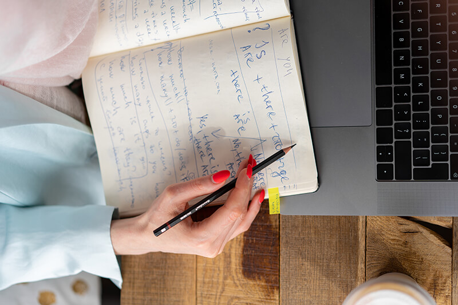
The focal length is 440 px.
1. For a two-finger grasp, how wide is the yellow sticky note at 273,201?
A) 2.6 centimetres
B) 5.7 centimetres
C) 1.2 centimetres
C
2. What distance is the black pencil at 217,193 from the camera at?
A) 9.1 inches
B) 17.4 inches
B
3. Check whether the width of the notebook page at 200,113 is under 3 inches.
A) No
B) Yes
A
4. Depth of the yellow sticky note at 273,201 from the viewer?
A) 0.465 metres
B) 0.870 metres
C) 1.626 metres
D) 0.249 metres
A
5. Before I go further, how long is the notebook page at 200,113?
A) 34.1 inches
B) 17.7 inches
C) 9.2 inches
C
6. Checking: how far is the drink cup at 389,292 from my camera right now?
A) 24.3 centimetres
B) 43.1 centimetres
B
